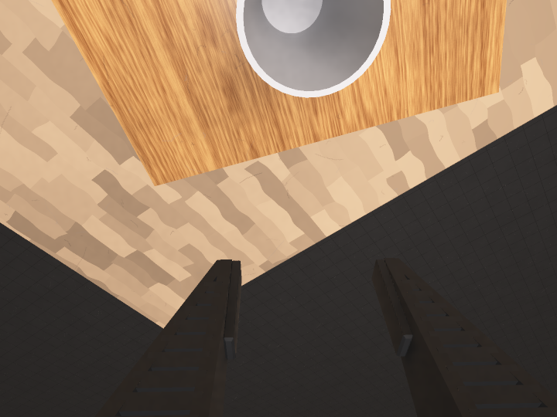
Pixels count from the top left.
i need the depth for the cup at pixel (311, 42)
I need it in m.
0.22 metres.
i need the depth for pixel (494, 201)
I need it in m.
1.12 metres.
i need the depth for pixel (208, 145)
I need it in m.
0.30 metres.
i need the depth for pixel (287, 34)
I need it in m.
0.24 metres.
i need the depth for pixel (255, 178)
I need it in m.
0.32 metres.
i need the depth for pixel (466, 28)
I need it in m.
0.26 metres.
